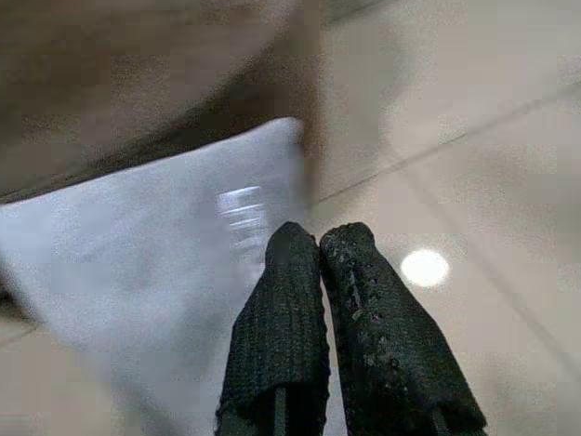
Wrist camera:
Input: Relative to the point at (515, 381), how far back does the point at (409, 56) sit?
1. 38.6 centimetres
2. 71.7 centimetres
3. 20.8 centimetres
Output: 1. 38.6 centimetres
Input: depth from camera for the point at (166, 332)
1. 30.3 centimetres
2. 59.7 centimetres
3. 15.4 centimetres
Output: 1. 30.3 centimetres
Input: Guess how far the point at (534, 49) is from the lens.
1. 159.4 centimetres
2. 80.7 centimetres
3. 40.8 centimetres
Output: 2. 80.7 centimetres
